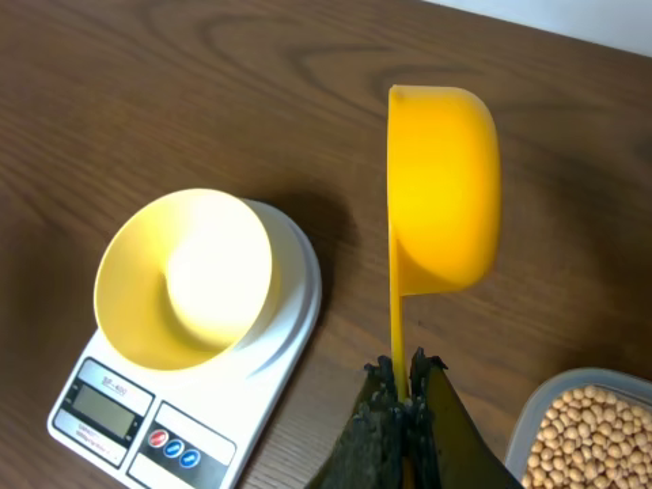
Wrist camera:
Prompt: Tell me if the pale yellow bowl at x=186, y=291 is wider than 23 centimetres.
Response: no

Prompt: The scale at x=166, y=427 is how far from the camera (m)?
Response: 0.308

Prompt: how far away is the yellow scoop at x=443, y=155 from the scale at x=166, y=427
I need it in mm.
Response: 305

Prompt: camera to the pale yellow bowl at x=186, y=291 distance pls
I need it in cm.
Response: 31.7

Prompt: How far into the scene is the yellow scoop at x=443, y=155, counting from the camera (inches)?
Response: 4.2

